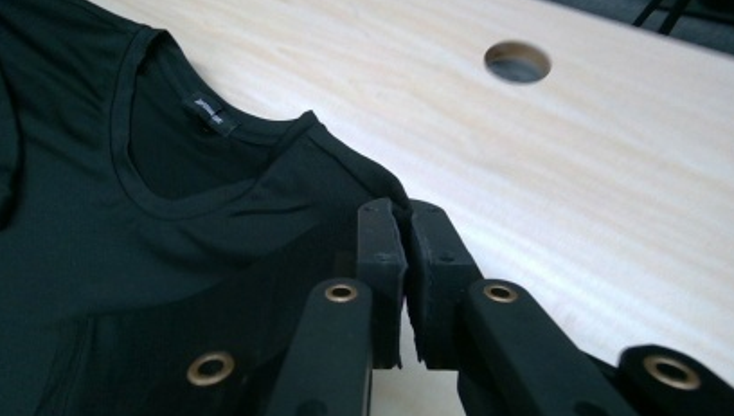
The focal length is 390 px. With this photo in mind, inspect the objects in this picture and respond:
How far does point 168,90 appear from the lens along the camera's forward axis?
0.917ft

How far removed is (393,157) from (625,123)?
6.38 inches

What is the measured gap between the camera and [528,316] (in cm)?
6.5

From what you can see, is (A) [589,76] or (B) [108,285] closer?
(B) [108,285]

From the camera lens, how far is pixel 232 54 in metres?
0.32

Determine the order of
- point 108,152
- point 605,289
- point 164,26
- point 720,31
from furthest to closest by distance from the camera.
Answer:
point 720,31, point 164,26, point 108,152, point 605,289

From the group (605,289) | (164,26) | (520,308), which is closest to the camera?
(520,308)

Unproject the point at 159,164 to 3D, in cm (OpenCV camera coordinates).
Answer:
(-13.8, -2.9, 25.7)

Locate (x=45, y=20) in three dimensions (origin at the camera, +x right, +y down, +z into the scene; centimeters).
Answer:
(-25.1, -14.6, 30.0)

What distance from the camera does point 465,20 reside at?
0.33m

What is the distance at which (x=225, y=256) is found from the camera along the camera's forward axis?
0.22 metres

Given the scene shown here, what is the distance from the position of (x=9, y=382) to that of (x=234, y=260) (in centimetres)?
12.1

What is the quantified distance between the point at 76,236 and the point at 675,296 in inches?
13.40

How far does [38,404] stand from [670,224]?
0.35 m

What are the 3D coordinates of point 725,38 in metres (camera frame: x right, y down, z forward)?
(1.156, -0.545, 1.264)

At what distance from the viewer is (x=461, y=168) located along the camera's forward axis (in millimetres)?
253

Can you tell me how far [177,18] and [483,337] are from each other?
396mm

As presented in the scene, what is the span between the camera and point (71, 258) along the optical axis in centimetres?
22.6

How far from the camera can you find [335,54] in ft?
1.03

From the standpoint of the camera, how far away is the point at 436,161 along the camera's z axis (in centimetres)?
25.6

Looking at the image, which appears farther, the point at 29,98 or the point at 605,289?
the point at 29,98

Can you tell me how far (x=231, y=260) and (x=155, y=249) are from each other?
47 millimetres

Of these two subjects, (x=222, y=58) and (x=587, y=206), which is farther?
(x=222, y=58)
